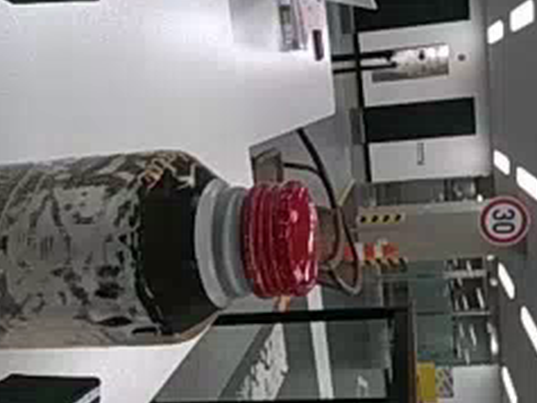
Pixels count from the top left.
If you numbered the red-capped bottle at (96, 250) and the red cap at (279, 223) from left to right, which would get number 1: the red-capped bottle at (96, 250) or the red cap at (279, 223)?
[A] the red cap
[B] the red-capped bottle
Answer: [B] the red-capped bottle
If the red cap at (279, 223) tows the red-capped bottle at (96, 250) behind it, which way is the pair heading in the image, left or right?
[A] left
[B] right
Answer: [B] right
